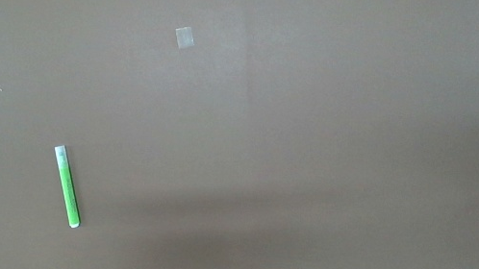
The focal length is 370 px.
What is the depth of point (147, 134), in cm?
58.3
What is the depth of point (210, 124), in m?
0.576
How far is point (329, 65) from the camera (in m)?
0.558
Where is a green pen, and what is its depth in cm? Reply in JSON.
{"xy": [60, 151], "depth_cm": 59.0}
